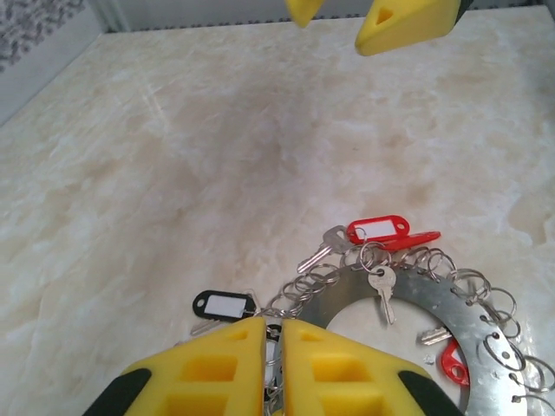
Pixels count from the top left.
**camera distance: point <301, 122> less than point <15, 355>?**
no

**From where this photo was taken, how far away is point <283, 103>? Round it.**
~40 centimeters

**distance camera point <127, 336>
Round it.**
~25 centimeters

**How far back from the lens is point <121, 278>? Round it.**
~28 centimeters

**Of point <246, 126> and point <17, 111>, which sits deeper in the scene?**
point <17, 111>

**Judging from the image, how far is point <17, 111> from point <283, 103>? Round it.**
~43 centimeters

